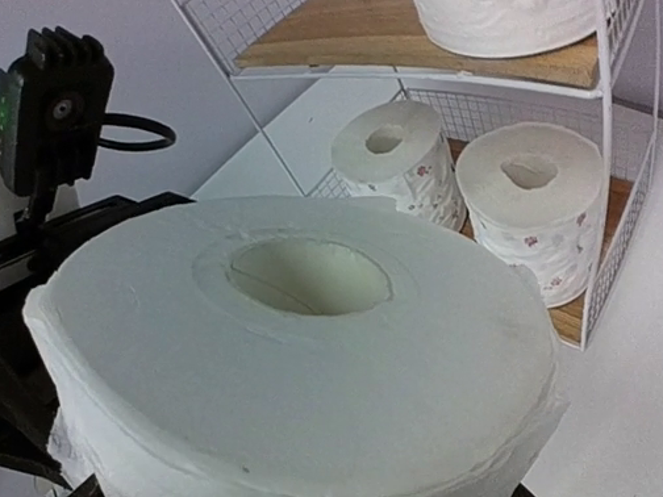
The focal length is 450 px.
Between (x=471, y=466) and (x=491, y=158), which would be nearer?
(x=471, y=466)

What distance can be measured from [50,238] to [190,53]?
611 millimetres

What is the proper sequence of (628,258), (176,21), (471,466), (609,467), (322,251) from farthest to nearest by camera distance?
(176,21) → (628,258) → (609,467) → (322,251) → (471,466)

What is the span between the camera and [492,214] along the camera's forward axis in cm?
30.2

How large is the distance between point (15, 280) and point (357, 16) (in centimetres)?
28.1

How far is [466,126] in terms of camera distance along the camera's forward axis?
0.548 m

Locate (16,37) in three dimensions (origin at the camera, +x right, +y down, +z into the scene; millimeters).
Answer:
(-437, -308, 484)

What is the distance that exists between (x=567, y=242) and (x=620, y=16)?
16.6cm

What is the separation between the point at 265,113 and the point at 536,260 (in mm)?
607

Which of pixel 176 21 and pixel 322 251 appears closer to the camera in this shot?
pixel 322 251

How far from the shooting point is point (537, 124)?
32.7 cm

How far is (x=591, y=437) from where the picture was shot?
0.289 metres

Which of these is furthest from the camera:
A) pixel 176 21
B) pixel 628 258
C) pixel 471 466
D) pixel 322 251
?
pixel 176 21

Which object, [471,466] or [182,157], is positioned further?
[182,157]

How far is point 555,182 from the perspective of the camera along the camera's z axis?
0.295m

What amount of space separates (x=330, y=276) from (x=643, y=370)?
0.328 meters

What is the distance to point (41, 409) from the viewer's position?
102 millimetres

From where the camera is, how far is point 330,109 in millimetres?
727

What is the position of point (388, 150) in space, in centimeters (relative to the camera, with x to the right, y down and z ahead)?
(5.3, -9.1, 41.2)

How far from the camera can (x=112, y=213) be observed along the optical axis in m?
0.181

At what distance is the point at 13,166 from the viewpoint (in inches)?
4.69

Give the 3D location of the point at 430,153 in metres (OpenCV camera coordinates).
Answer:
(0.085, -0.081, 0.373)

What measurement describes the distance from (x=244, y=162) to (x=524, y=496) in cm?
71.5
